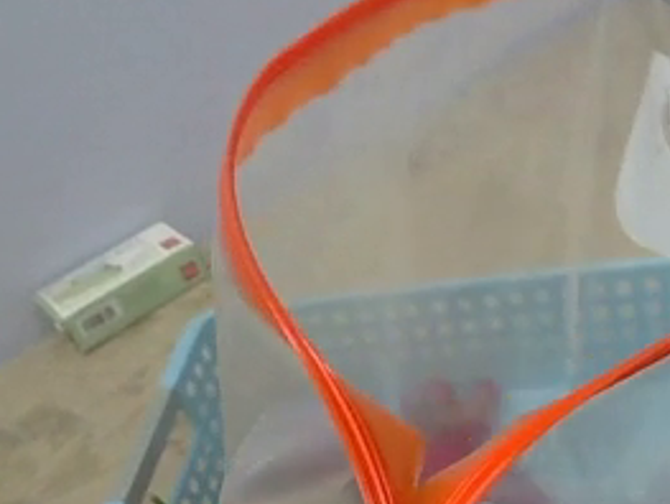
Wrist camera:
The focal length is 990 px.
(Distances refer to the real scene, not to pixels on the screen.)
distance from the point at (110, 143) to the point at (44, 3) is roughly 10.7 cm
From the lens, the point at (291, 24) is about 82.5 cm away.
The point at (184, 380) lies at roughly 56.1 cm from the camera.
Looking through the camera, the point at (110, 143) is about 78.0 cm away.
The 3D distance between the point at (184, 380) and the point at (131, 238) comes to 26.8 cm.
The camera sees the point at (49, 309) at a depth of 75.6 cm.
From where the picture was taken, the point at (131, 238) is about 80.5 cm away.
